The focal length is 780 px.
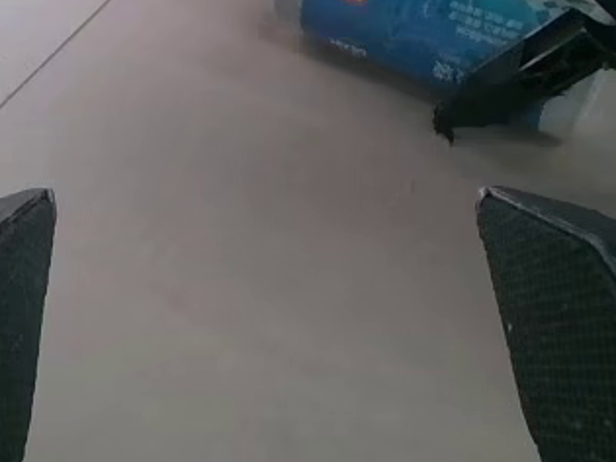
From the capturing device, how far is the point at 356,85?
35.2 cm

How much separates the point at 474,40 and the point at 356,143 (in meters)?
0.062

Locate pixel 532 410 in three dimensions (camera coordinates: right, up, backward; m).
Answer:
(0.025, -0.020, -0.092)

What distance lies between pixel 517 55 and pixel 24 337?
0.858 ft

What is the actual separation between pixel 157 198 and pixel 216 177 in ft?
0.085

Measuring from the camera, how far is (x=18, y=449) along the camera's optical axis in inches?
3.15

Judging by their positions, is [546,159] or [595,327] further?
[546,159]

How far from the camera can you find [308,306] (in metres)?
0.274

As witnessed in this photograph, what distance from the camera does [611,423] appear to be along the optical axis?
0.075 meters

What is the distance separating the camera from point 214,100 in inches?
13.54

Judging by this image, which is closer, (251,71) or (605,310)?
(605,310)

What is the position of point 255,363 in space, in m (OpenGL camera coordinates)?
(-0.018, -0.044, -0.259)

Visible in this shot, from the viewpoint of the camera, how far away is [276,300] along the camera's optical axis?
27.5cm

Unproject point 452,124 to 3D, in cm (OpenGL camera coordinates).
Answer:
(5.9, 4.5, -32.9)

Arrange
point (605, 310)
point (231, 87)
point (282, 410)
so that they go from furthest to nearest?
1. point (231, 87)
2. point (282, 410)
3. point (605, 310)

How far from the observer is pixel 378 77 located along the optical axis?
355 millimetres

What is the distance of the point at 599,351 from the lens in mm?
77

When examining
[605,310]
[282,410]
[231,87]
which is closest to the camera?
[605,310]

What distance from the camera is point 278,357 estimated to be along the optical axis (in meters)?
0.261

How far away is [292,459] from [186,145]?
0.144m

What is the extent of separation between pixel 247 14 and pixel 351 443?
0.227 m

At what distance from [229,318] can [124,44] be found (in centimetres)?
16.9

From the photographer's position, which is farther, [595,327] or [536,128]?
[536,128]
